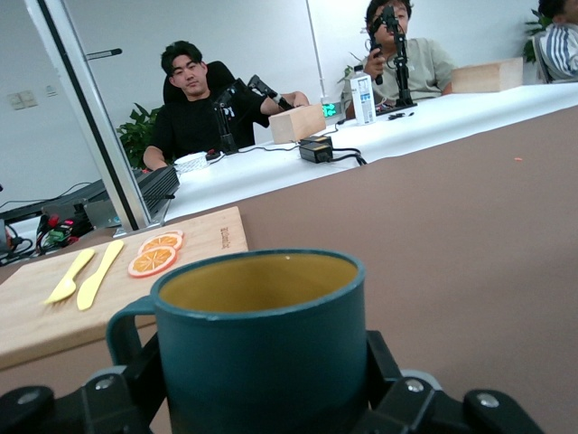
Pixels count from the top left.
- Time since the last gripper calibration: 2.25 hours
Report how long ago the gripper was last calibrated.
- 2.25 hours ago
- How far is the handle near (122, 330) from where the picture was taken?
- 13.8 cm
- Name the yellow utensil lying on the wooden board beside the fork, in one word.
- Knife
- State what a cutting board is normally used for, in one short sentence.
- It gives a surface for chopping and slicing food.
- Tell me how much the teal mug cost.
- I can't tell the mug's price from the photo.
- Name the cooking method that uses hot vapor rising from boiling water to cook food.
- Steaming
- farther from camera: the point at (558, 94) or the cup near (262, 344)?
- The point at (558, 94)
